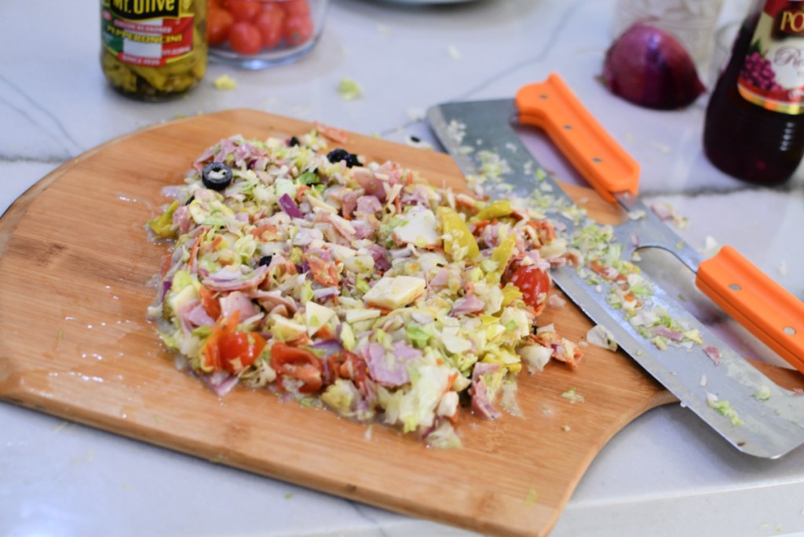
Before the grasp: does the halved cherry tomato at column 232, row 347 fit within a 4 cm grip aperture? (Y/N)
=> Y
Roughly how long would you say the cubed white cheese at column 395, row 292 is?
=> 3.5 cm
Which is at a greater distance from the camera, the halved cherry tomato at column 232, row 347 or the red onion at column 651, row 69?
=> the red onion
